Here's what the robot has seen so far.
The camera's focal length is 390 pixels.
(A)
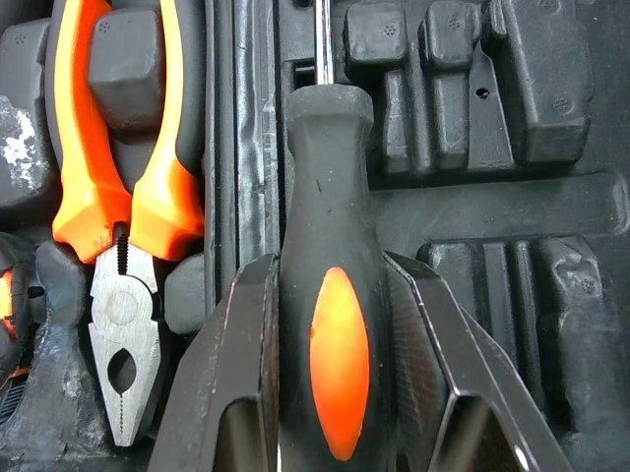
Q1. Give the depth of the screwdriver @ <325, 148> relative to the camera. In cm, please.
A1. About 8.6 centimetres

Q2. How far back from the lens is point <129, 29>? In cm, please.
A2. About 11.5 centimetres

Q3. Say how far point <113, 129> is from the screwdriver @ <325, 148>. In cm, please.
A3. About 8.2 centimetres

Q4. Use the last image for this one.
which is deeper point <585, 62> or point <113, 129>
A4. Point <113, 129>

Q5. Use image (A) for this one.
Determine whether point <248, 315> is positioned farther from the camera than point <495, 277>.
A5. No

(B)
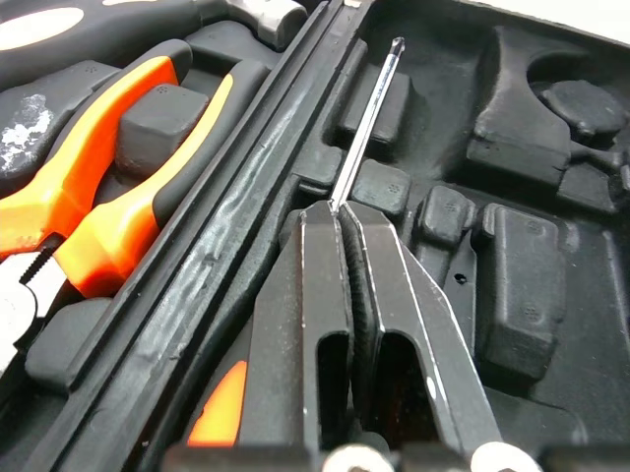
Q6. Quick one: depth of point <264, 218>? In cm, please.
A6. About 10.8 centimetres

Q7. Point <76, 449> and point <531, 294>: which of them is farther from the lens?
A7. Point <531, 294>

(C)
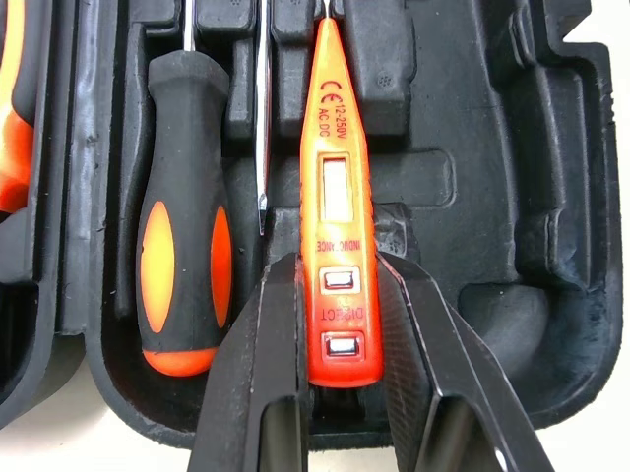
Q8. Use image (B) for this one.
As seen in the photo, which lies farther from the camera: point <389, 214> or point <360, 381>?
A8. Point <389, 214>

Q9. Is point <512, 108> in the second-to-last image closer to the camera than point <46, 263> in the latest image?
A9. No

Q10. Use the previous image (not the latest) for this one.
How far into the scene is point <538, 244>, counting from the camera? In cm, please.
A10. About 11.4 centimetres

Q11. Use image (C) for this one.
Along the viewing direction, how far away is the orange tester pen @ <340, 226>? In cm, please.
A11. About 9.4 centimetres

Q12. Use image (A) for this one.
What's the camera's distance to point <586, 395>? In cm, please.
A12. About 9.8 centimetres

